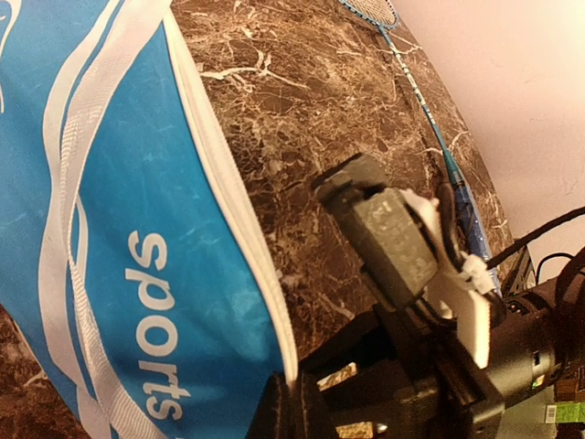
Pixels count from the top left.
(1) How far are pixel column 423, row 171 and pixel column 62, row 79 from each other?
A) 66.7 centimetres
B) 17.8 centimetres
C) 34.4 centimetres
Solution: C
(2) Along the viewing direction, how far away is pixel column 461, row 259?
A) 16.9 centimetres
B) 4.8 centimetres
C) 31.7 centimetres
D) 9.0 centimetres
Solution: D
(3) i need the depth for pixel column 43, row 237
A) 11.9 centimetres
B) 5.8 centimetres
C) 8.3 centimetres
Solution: A
